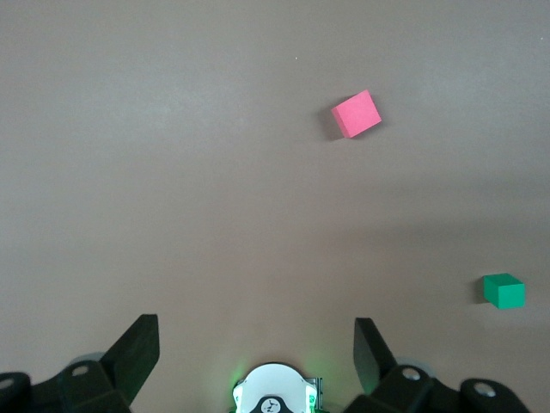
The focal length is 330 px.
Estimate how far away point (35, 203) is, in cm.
67.7
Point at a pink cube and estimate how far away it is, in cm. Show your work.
Pixel: (357, 114)
Edge pixels: (349, 99), (365, 131)
Size in the image = √((365 − 349)² + (131 − 99)²) = 36 px
Real size ≈ 6.0 cm
Depth = focal length × real size / size in the image = 330 × 6.0 / 36 = 55.0 cm
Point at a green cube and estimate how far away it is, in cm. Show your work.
Pixel: (504, 292)
Edge pixels: (501, 274), (505, 309)
Size in the image = √((505 − 501)² + (309 − 274)²) = 35 px
Real size ≈ 6.8 cm
Depth = focal length × real size / size in the image = 330 × 6.8 / 35 = 64.1 cm
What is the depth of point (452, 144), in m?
0.629
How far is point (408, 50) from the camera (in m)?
0.596
